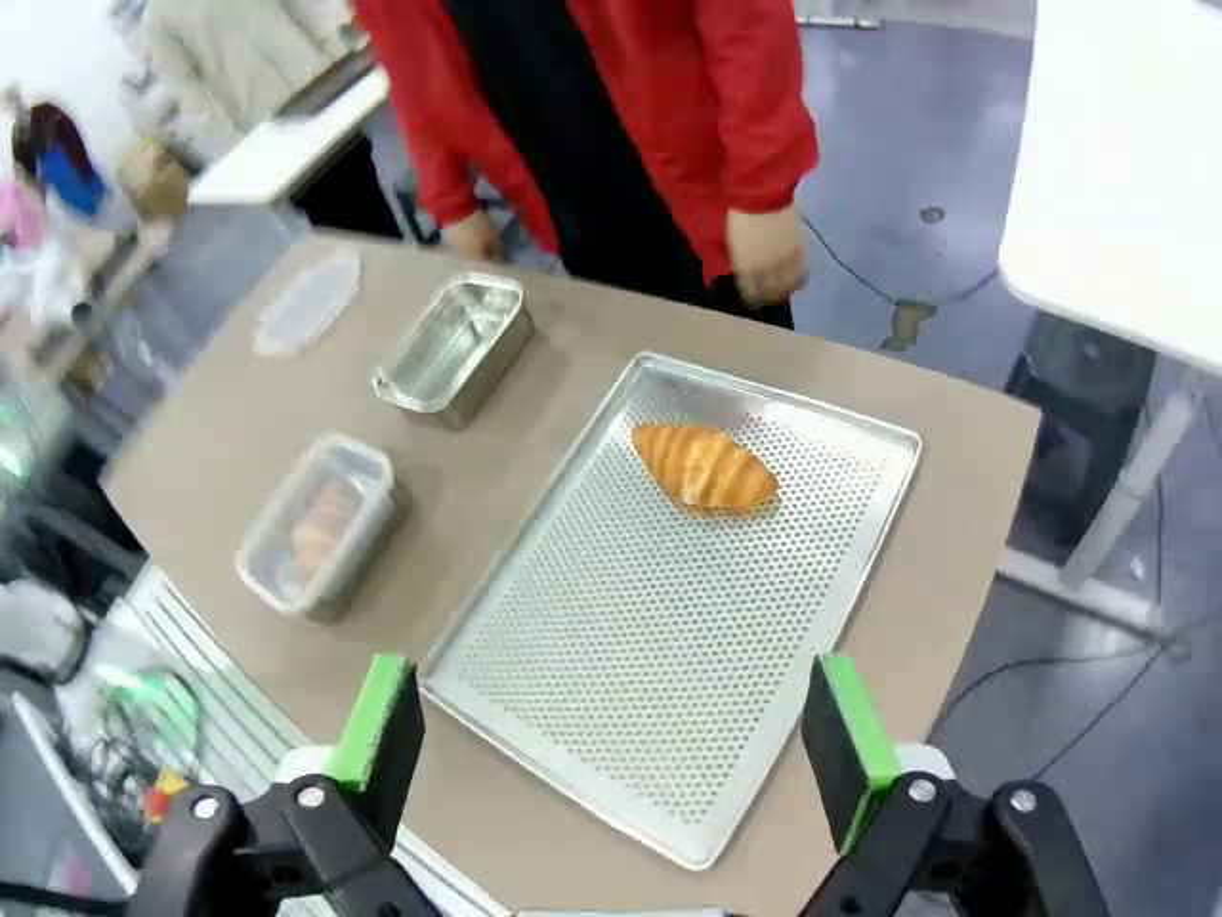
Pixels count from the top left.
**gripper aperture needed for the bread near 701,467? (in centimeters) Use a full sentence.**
Edge to edge, the bread near 701,467 spans 7.3 centimeters.

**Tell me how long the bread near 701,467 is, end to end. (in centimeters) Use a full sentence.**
The longest measurement of the bread near 701,467 is around 12.2 centimeters.

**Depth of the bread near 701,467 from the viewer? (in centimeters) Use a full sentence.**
In this image, the depth of the bread near 701,467 is roughly 58.7 centimeters.

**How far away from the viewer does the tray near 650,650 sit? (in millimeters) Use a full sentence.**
The tray near 650,650 has a depth from the camera of 559 millimeters.

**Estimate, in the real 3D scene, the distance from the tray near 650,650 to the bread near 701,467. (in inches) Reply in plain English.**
Straight-line distance, the tray near 650,650 to the bread near 701,467: 6.3 inches.

